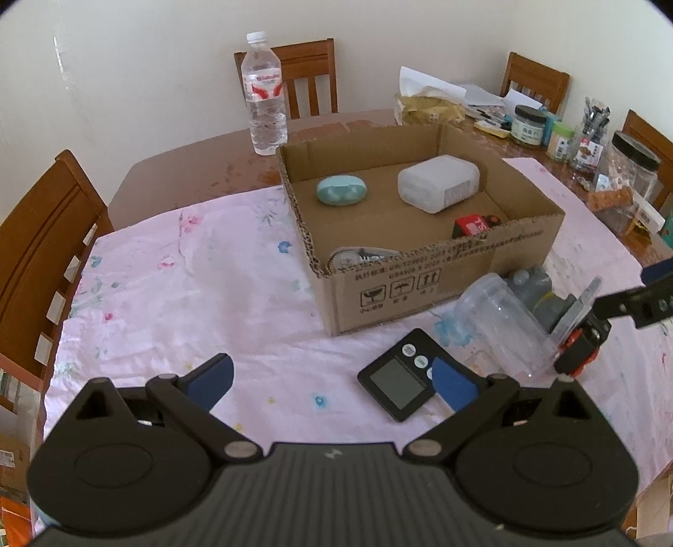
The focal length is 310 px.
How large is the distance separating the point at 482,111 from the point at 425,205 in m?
0.510

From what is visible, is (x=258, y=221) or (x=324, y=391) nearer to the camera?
(x=324, y=391)

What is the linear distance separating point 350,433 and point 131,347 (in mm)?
219

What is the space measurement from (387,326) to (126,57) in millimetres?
1350

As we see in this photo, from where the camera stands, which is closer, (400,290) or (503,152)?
(400,290)

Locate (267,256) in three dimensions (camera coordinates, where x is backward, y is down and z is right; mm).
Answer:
(-329, -29, -69)

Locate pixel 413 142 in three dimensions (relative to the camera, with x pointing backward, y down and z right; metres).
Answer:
(-0.411, -0.204, 0.116)

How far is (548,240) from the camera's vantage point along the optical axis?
10.02 inches

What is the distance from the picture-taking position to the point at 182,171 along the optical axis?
0.501 meters

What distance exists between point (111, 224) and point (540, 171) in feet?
2.429

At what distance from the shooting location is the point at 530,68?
0.958 metres

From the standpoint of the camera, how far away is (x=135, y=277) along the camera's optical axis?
0.321 m

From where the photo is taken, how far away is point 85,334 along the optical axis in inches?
10.50

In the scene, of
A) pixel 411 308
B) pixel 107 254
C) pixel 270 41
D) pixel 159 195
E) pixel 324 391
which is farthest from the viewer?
pixel 270 41

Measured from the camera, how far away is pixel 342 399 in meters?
0.224

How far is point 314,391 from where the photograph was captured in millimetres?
229

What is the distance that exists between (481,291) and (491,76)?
1.602 metres

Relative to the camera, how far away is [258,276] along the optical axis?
31.0cm

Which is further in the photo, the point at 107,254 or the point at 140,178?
the point at 140,178

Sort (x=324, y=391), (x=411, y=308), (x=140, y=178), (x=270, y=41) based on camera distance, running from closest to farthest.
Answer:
(x=324, y=391), (x=411, y=308), (x=140, y=178), (x=270, y=41)

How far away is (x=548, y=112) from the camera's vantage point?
19.27 inches

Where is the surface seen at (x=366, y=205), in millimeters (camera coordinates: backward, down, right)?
(-355, -90, 39)

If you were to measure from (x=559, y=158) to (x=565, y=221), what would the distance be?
239 millimetres
